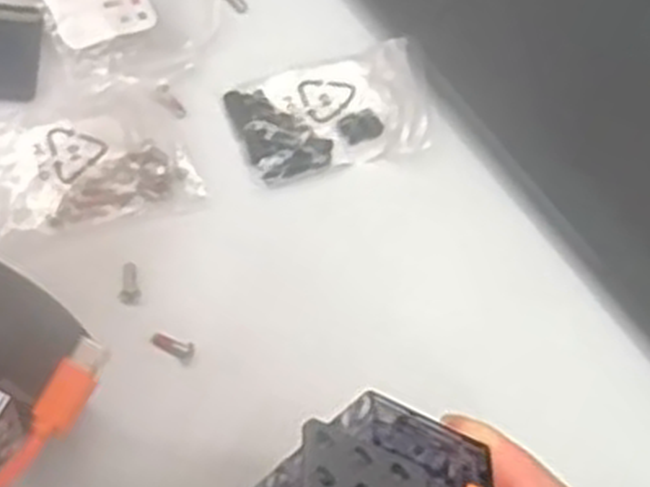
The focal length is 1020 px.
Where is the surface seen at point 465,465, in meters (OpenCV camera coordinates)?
(0.029, 0.049, 0.238)

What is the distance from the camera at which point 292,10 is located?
0.401 m

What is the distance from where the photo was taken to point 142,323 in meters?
0.323

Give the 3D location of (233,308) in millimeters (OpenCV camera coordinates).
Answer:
(-30, 21, 335)

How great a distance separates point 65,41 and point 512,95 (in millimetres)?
167

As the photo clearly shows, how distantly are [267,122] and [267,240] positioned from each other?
44 mm

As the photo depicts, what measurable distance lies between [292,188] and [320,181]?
0.035 feet

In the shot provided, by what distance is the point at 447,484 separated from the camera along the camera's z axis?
0.764 ft

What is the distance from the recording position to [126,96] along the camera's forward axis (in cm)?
35.9

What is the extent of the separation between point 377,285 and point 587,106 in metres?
0.111

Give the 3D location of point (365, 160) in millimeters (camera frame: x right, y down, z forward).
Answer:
(13, -30, 377)

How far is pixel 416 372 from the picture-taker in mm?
338

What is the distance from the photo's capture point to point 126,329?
32.0 cm

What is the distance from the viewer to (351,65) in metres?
0.380

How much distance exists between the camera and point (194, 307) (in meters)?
0.332

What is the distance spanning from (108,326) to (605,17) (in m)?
0.234

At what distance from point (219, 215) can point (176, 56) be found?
65 mm

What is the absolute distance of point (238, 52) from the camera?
38.4 cm
